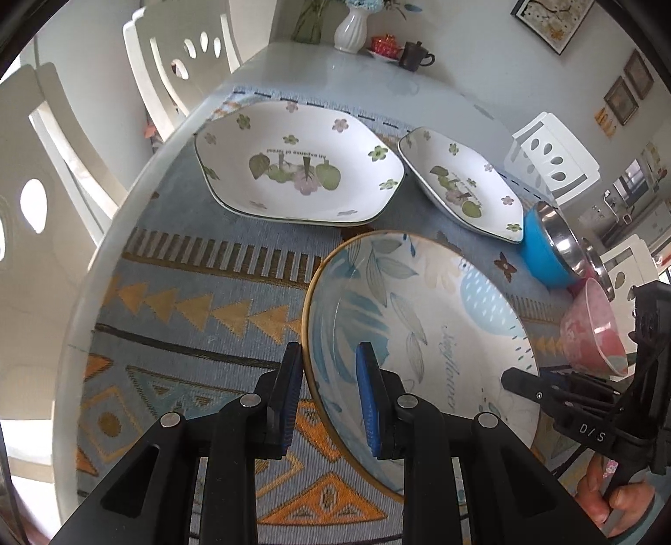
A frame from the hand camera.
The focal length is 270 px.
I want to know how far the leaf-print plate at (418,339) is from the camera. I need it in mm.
183
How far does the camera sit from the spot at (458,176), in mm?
332
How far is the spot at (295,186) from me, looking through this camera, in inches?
9.1
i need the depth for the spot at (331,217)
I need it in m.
0.207
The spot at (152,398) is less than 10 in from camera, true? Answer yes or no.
Yes.
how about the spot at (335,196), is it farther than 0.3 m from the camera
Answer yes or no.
No.
